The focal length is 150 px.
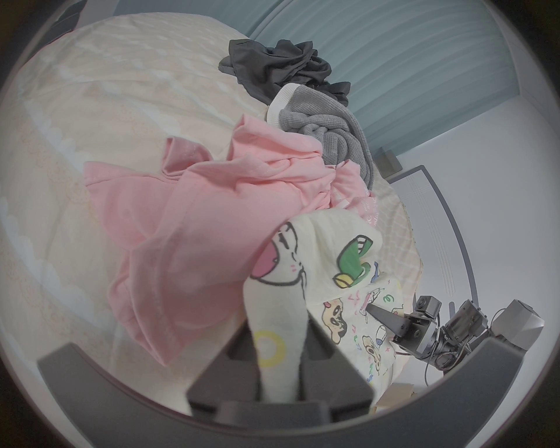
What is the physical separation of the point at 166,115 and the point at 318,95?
21.1 centimetres

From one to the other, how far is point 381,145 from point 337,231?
73.03 inches

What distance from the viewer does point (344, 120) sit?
18.6 centimetres

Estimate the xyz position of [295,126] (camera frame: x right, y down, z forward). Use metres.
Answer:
(0.025, -0.144, 0.199)

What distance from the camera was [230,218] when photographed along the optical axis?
3.11 inches

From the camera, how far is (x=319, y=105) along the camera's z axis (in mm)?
193

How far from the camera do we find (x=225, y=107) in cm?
17.1

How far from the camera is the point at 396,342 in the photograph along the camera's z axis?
0.458 ft

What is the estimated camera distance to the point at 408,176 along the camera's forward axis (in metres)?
1.115

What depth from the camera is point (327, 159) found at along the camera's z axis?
177mm

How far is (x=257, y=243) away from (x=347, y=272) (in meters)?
0.056

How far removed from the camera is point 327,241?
0.078 meters

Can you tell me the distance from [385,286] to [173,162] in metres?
0.284

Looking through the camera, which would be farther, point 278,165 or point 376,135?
point 376,135

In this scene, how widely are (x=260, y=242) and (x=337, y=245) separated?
0.140ft

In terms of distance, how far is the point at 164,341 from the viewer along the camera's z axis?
0.062 metres

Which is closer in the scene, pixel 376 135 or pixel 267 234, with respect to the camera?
pixel 267 234

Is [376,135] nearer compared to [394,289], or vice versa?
[394,289]

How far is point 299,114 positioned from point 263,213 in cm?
20.2

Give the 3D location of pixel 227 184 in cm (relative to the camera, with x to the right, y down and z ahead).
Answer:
(-3.3, -2.5, 9.2)

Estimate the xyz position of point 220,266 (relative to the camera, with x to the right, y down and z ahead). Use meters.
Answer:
(-0.032, 0.023, 0.077)

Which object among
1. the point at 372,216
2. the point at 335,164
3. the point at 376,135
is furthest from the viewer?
the point at 376,135

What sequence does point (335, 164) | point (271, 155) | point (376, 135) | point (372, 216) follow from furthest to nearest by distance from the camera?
point (376, 135) → point (335, 164) → point (372, 216) → point (271, 155)
